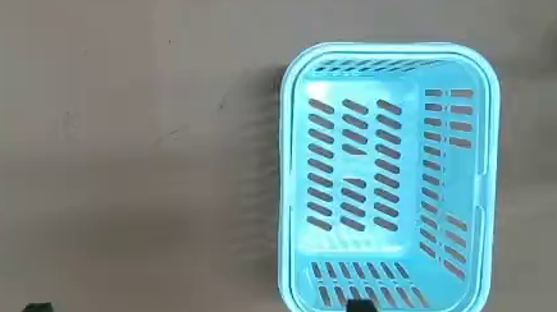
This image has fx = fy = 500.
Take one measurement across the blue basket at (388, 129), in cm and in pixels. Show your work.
True span ≈ 19.8 cm
Edge pixels: (282, 185), (495, 188)
Span in pixels = √((495 − 282)² + (188 − 185)²) = 213 px
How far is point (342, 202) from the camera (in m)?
0.615
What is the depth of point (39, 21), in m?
0.609
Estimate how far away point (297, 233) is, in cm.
61.8
